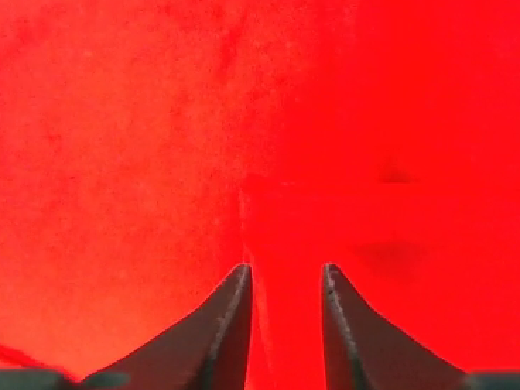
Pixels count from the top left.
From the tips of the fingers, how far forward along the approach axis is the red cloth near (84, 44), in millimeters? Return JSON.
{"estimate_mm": 136}
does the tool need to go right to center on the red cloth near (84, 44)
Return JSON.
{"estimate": false}
